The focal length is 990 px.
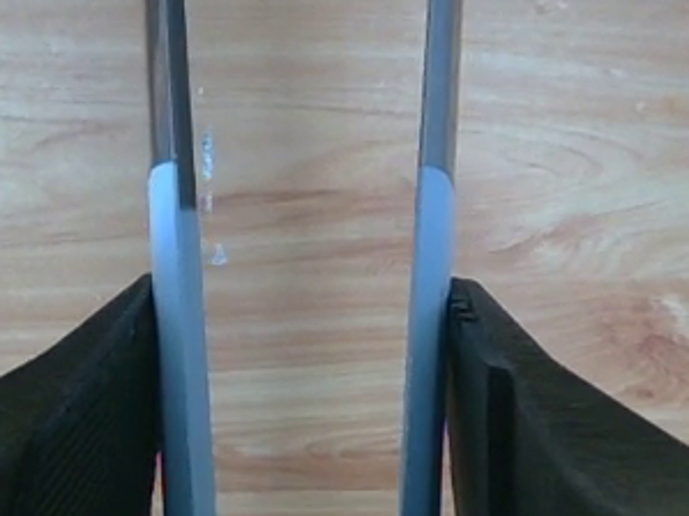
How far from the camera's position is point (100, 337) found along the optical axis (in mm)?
118

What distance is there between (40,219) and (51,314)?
0.105 ft

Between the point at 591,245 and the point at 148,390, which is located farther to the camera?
the point at 591,245

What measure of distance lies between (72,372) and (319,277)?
18.9cm

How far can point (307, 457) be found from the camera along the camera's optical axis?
0.327 m

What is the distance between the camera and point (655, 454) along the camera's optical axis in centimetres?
8.3

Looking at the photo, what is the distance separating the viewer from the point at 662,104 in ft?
0.872

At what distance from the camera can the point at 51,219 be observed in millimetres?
283

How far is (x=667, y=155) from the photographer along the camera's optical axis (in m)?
0.273

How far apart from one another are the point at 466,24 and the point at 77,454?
185 mm

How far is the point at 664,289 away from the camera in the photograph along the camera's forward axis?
296 millimetres

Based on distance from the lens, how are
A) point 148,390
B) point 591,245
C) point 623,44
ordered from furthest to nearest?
point 591,245 > point 623,44 > point 148,390

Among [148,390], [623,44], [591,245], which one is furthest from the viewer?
[591,245]

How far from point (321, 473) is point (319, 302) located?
2.60 inches

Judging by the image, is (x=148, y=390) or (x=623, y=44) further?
(x=623, y=44)

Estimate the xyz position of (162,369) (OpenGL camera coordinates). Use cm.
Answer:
(-2.3, -1.4, -13.0)

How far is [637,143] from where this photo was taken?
272 millimetres

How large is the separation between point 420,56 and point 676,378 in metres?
0.134

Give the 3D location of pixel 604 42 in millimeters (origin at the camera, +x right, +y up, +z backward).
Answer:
(69, 57, -257)

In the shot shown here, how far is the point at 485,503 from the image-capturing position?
108 mm

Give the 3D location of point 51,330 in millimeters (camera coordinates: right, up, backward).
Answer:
(-88, -21, -302)

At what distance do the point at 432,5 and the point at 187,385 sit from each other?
0.482ft
